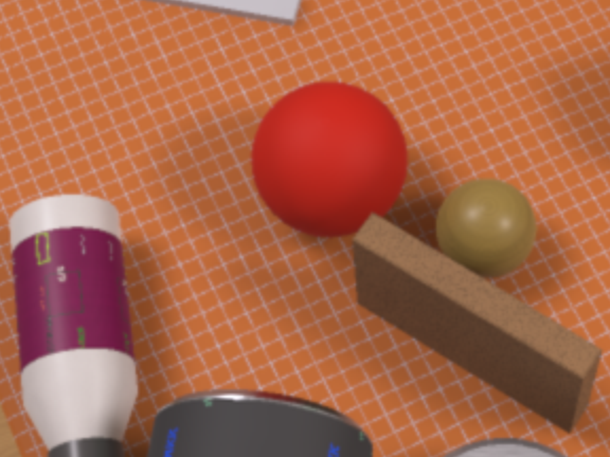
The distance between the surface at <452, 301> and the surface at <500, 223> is 5.5 cm.
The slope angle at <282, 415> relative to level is 15°.
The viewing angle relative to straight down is 26°.
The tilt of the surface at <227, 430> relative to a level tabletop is 11°.
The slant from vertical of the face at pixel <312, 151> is 66°.
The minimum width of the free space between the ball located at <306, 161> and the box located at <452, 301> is 1.2 cm.
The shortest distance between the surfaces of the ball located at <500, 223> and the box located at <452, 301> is 1.6 cm.
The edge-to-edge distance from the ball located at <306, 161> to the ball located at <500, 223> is 1.8 cm.
